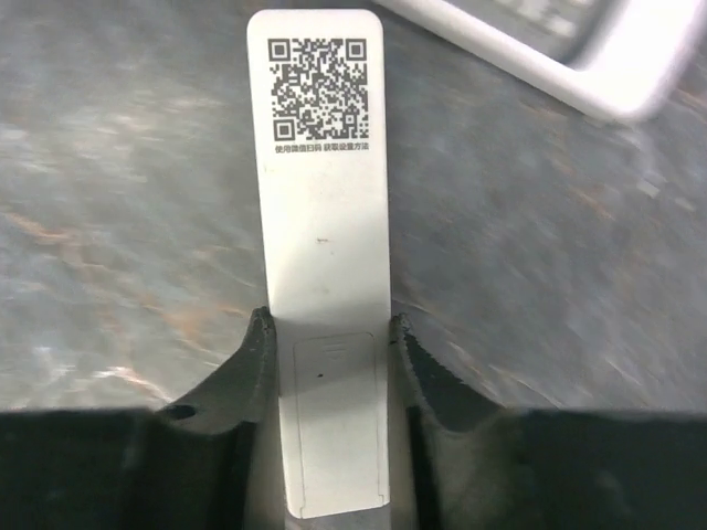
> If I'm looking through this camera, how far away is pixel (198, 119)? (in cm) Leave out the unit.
14.8
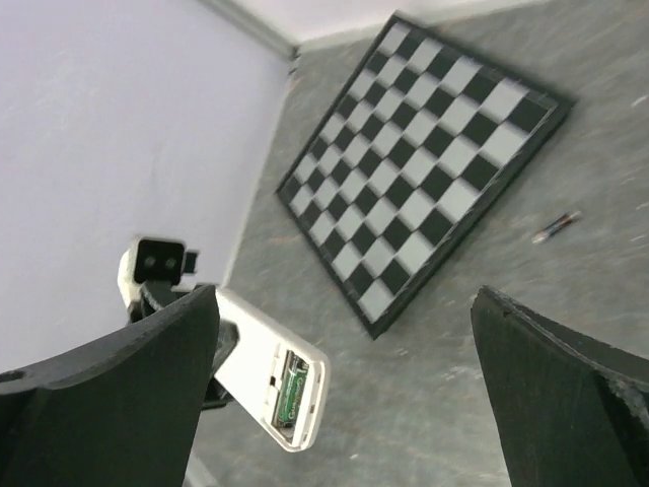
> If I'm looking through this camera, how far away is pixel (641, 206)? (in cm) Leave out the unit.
34.6
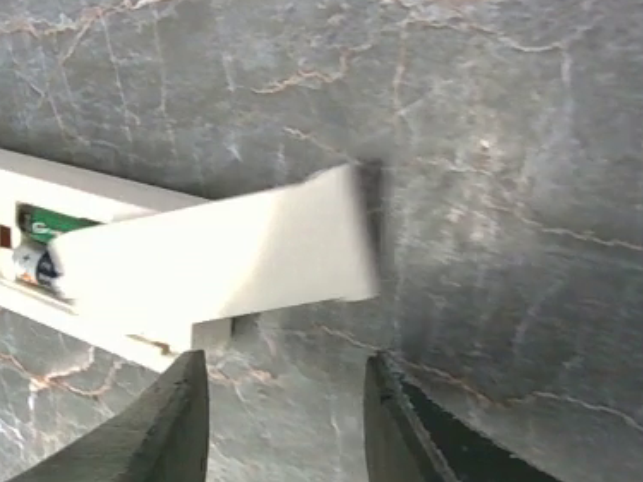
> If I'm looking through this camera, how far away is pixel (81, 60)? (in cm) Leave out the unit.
18.3
